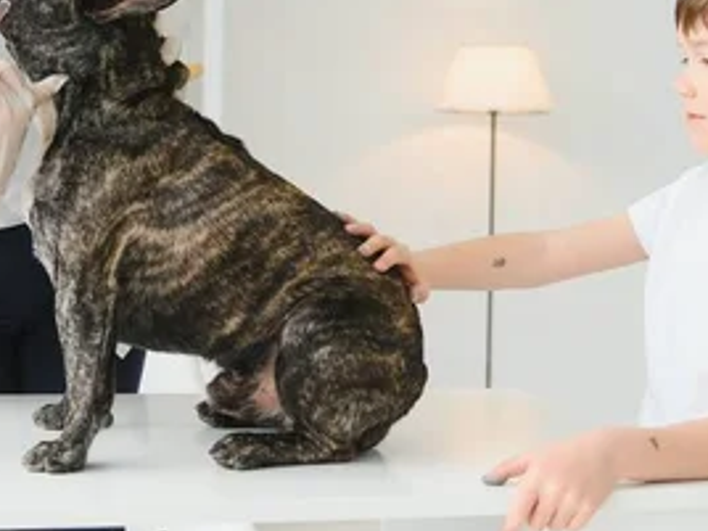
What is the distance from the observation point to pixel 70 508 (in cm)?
129

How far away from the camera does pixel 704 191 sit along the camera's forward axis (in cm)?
176

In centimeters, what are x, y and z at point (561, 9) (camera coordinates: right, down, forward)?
(62, -77, 484)

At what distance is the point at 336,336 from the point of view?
1440 mm

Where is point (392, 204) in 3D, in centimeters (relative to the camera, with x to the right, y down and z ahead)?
(11, -18, 481)

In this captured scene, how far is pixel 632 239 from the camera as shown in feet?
6.01

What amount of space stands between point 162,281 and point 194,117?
0.53ft

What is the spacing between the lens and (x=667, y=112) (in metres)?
4.94

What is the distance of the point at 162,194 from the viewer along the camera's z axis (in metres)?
1.45

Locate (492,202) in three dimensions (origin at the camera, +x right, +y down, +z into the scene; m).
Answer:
(0.40, -0.19, 4.72)

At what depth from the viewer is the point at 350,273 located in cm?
147

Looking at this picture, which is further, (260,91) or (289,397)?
(260,91)

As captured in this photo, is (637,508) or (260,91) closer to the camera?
(637,508)

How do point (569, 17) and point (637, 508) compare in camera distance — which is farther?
point (569, 17)

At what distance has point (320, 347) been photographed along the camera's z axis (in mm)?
1435

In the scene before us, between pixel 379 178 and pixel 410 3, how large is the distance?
525 millimetres

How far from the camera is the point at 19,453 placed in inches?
57.5

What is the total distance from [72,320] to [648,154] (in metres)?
3.70

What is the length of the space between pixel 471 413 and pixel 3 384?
20.7 inches

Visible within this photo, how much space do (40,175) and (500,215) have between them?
3.51 meters

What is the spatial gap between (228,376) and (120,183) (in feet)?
0.74
